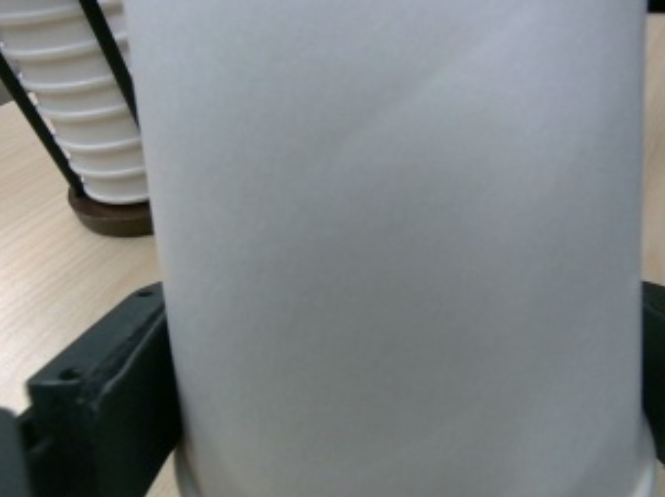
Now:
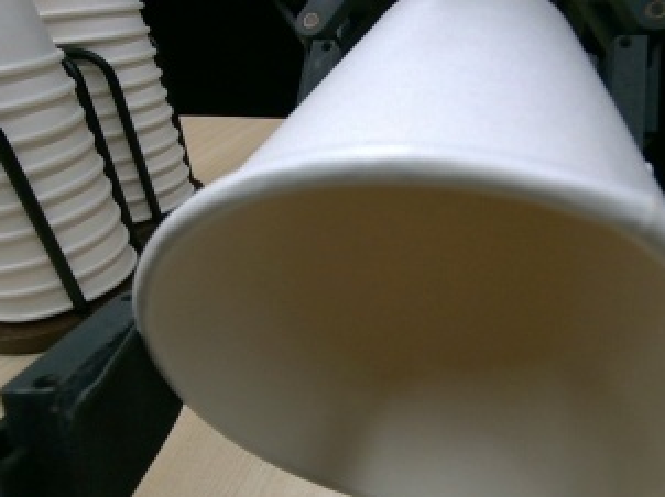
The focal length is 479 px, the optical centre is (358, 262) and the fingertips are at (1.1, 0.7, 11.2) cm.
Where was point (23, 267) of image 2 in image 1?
[119, 146]
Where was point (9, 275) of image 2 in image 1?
[108, 155]
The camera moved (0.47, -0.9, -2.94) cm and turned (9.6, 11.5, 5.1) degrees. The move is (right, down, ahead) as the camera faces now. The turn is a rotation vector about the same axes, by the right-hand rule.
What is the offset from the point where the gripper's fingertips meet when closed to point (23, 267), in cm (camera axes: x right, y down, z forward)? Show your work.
In image 1: (119, 146)
Lens distortion: small
Corrected for the turn = (119, 146) rotated by (-9.6, -11.5, -5.1) degrees = (-16, 247)
Disparity in x = -16 - 23 = -39 px
Pixels from centre = -16 - 358 = -374 px
Depth = (focal length * move right - pixels from centre * move ahead) / disparity = (479 * 0.47 - (-374) * (-2.94)) / (-39) = (225.13 - 1099.56) / (-39) = -874.43 / (-39) = 22.4 cm
Right of the camera: about -15.9 cm
Down from the camera: about 0.2 cm
From the fingertips = (right, down, depth) - fingertips = (-15.9, 0.2, 22.4) - (1.1, 0.7, 11.2) = (-17.0, -0.5, 11.2) cm
Is that point where the fingertips would close? no
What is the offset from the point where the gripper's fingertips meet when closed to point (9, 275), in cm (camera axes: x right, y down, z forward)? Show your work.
In image 1: (108, 155)
Lens distortion: small
Corrected for the turn = (108, 155) rotated by (-9.6, -11.5, -5.1) degrees = (-30, 258)
Disparity in x = -30 - 9 = -39 px
Pixels from centre = -30 - 358 = -388 px
Depth = (focal length * move right - pixels from centre * move ahead) / disparity = (479 * 0.47 - (-388) * (-2.94)) / (-39) = (225.13 - 1140.72) / (-39) = -915.59 / (-39) = 23.5 cm
Right of the camera: about -17.3 cm
Down from the camera: about 0.6 cm
From the fingertips = (right, down, depth) - fingertips = (-17.3, 0.6, 23.5) - (1.1, 0.7, 11.2) = (-18.4, -0.1, 12.3) cm
Is that point where the fingertips would close? no
